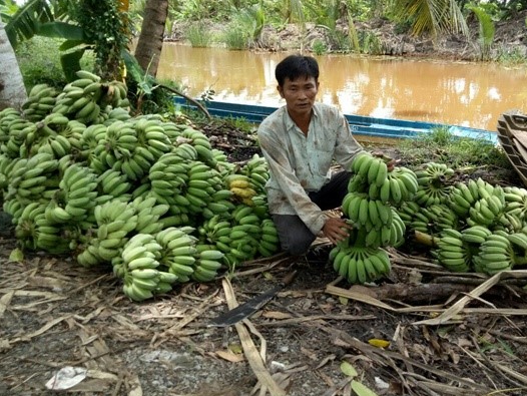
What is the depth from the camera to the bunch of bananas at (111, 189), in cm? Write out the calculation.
Opposite edges: (97, 186), (132, 186)
Physical span across the line of sight ≈ 22.5 cm
Apparent span = 132 - 97 = 35 px
Focal length ≈ 440 px
Depth = focal length * physical span / apparent span = 440 * 22.5 / 35 = 282.9 cm
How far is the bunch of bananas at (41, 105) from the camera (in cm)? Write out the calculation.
Opposite edges: (48, 85), (30, 121)
Physical span across the line of sight ≈ 30.8 cm
Apparent span = sqrt((48 - 30)^2 + (121 - 85)^2) = 40 px
Depth = focal length * physical span / apparent span = 440 * 30.8 / 40 = 338.8 cm
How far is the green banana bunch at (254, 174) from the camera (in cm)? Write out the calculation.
Opposite edges: (243, 164), (265, 192)
Physical span across the line of sight ≈ 27.5 cm
Apparent span = sqrt((265 - 243)^2 + (192 - 164)^2) = 36 px
Depth = focal length * physical span / apparent span = 440 * 27.5 / 36 = 336.1 cm
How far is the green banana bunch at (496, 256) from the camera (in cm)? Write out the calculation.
Opposite edges: (492, 233), (492, 275)
Physical span across the line of sight ≈ 24.9 cm
Apparent span = 275 - 233 = 42 px
Depth = focal length * physical span / apparent span = 440 * 24.9 / 42 = 260.9 cm
